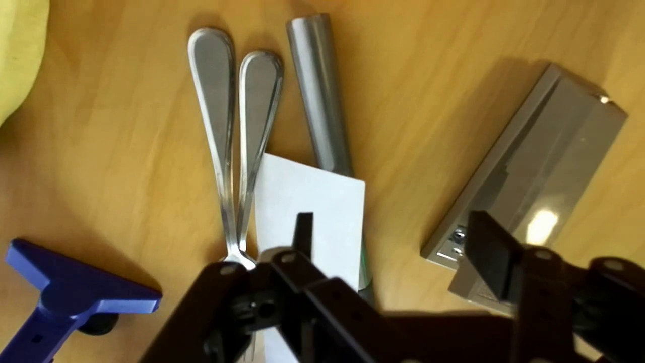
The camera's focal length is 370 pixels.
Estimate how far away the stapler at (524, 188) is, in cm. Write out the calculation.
Real size ≈ 5.5 cm
Opposite edges: (481, 162), (569, 217)
Size in the image = √((569 - 481)² + (217 - 162)²) = 104 px
Distance = focal length × real size / size in the image = 370 × 5.5 / 104 = 19.6 cm
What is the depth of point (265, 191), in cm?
22.9
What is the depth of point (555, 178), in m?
0.183
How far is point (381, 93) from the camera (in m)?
0.208
